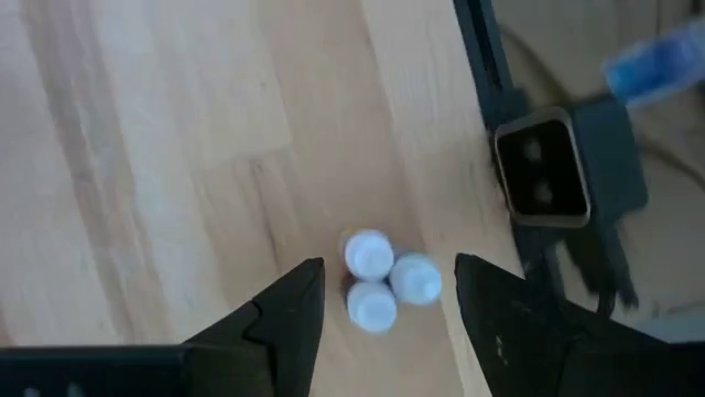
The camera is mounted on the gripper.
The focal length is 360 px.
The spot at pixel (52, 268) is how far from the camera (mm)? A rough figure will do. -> 146
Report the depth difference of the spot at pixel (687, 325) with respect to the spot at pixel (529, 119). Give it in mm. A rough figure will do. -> 56
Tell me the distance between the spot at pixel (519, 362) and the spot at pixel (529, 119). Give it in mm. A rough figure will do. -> 98
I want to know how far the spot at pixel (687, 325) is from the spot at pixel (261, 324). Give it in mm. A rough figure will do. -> 242
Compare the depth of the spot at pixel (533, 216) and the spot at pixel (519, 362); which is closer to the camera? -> spot at pixel (519, 362)
